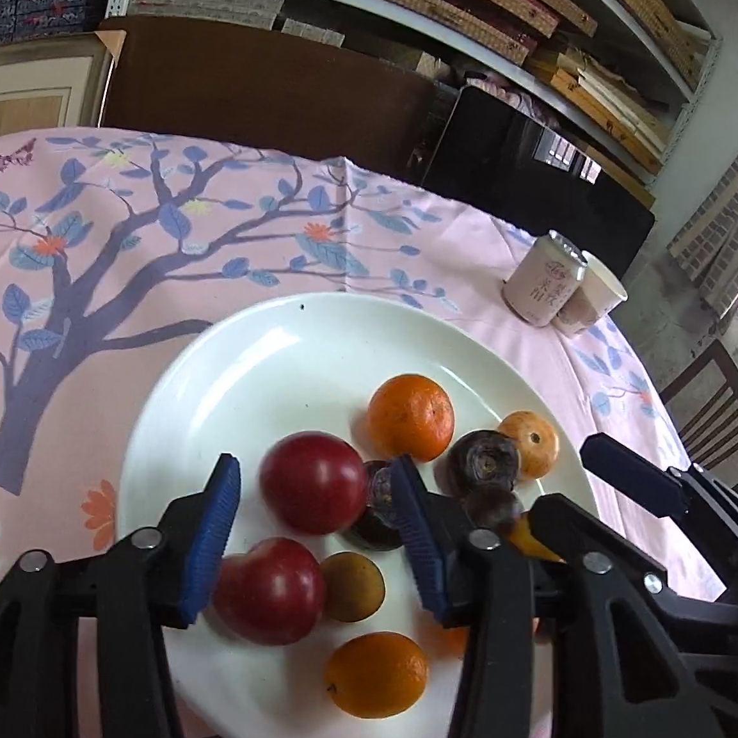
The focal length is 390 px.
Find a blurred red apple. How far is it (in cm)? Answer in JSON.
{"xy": [314, 482], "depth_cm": 12.2}
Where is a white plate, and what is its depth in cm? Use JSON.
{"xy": [295, 356], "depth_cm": 21.0}
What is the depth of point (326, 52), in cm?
74.1
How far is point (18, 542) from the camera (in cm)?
11.8
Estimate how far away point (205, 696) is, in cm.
9.0
